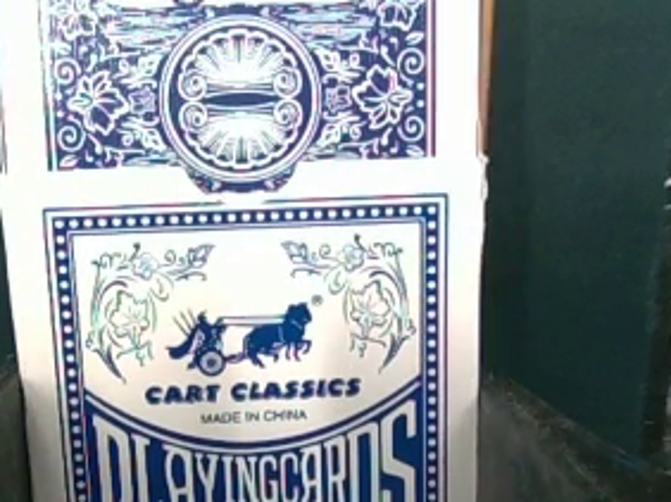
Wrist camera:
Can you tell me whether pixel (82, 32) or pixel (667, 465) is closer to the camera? Pixel (82, 32).
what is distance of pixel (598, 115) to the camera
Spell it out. Sixteen centimetres.
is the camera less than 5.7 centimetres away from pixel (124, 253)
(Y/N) N.
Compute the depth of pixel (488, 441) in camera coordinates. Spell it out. Twelve centimetres.
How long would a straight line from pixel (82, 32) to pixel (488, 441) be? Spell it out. Eight centimetres.
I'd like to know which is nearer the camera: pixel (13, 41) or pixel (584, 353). Pixel (13, 41).
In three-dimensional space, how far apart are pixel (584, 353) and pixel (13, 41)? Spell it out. Eleven centimetres.
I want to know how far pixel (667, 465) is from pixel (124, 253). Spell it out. Eleven centimetres.
